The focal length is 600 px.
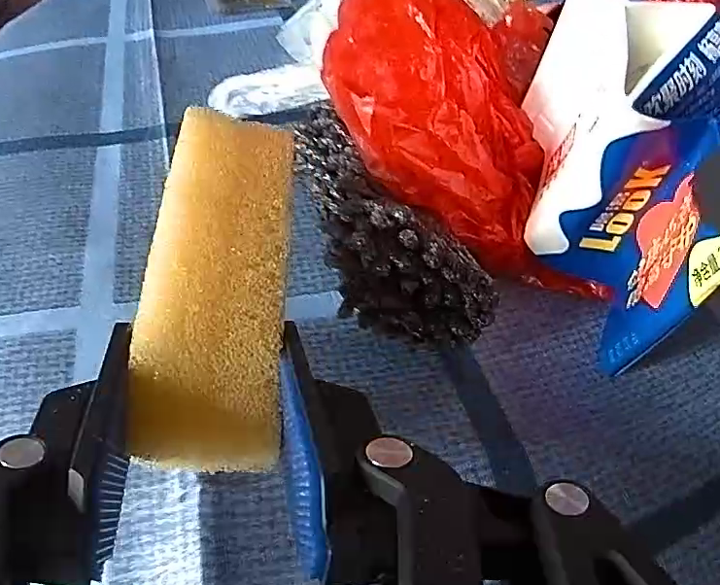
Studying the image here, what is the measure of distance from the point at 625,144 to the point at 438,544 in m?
0.108

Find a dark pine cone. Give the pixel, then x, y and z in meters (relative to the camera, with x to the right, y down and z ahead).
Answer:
(387, 236), at (0.007, -0.014, 0.154)

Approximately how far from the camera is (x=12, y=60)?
0.270 m

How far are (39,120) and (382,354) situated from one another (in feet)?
0.615

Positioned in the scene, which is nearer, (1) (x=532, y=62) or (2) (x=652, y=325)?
(2) (x=652, y=325)

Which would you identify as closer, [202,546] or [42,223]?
[202,546]

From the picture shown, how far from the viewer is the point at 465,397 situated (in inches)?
6.28

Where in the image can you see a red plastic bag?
(416, 100)

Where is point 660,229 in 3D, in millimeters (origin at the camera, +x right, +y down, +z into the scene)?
(86, -13, 154)

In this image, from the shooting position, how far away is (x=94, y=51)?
0.919 feet

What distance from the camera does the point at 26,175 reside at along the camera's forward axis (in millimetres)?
207

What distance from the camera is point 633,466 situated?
0.143m

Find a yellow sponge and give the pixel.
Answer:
[217, 285]

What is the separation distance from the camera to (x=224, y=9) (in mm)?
321

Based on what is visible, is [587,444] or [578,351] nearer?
[587,444]

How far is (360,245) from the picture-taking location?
0.152 metres

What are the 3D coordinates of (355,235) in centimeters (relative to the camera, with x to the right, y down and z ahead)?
(-0.1, -1.4, 15.4)

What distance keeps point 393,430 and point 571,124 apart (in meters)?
0.099

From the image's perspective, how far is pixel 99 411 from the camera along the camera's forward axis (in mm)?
85

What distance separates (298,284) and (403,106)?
0.210 feet
